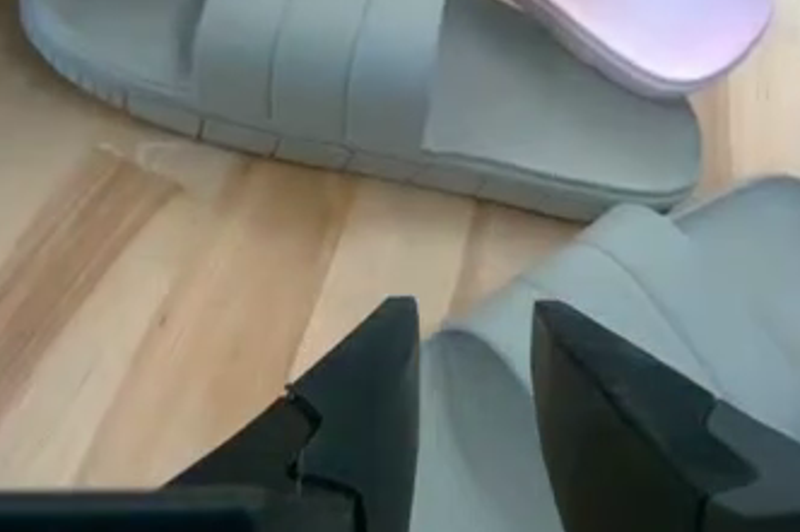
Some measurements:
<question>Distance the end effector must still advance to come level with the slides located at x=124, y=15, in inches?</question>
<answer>About 6.5 in</answer>
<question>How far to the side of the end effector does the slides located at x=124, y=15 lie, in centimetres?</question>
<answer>10.4 cm left</answer>
